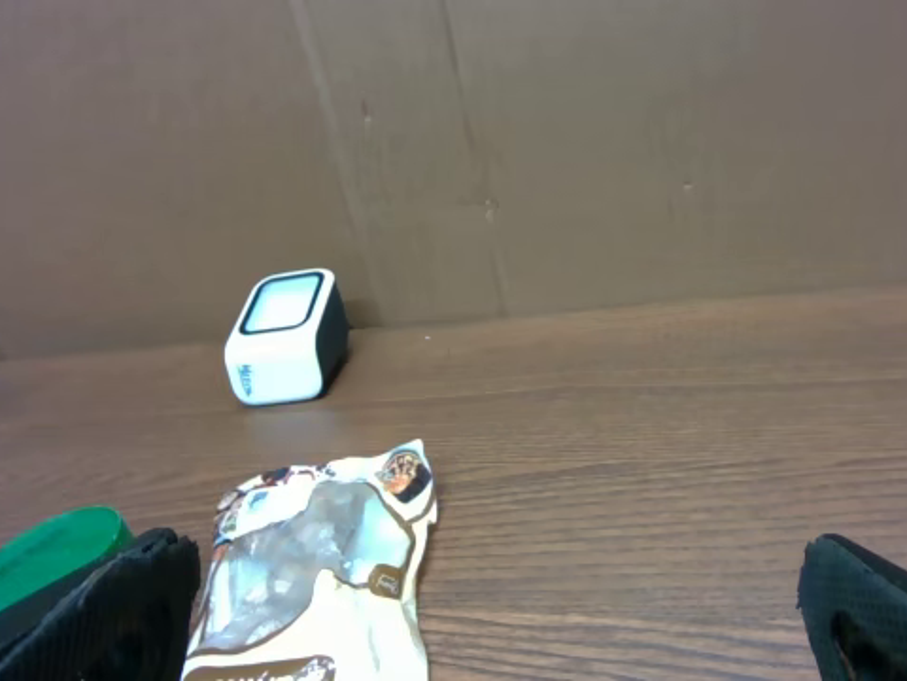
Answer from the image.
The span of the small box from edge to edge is 0.116 m.
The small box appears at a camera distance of 0.546 m.
